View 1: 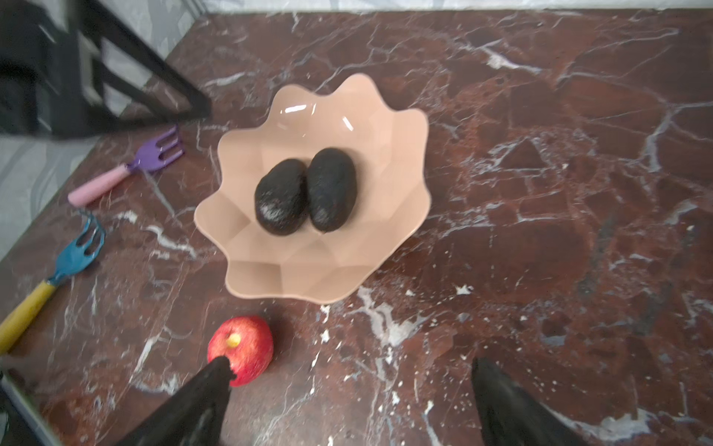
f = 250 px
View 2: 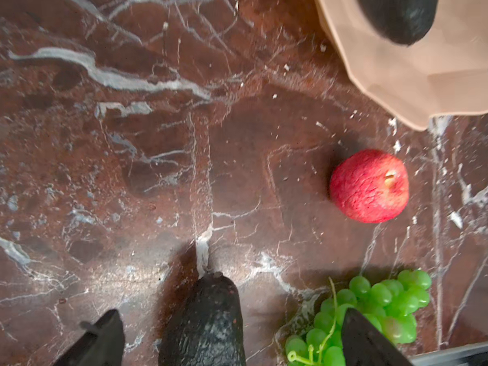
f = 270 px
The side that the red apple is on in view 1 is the left.
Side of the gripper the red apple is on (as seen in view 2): right
